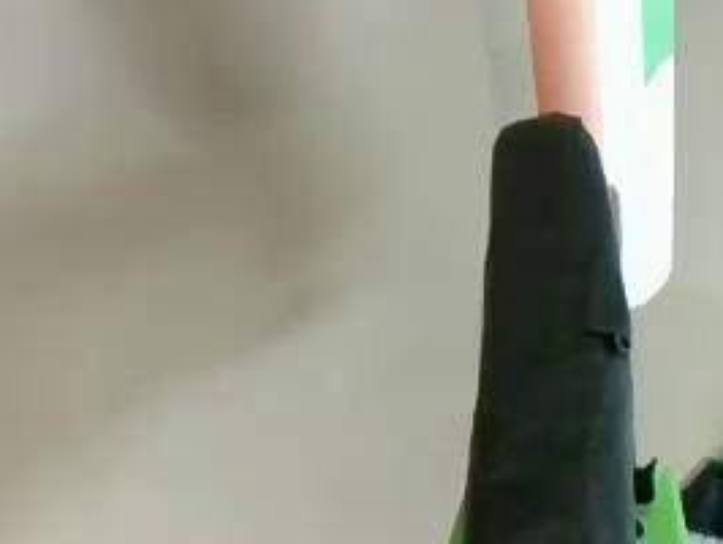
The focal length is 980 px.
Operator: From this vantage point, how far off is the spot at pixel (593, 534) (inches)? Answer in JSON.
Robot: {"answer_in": 3.9}
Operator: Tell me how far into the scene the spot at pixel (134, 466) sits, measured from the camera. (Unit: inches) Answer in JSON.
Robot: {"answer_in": 10.7}
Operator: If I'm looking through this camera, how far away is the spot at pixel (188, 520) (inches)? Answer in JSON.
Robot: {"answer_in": 11.3}
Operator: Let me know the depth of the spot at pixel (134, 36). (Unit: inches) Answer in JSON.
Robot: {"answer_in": 9.7}
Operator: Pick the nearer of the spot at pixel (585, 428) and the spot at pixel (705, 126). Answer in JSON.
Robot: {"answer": "spot at pixel (585, 428)"}
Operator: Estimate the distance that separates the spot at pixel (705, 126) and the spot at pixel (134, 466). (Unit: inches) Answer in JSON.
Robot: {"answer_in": 14.3}
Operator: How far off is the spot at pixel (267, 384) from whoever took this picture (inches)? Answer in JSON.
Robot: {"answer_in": 11.9}
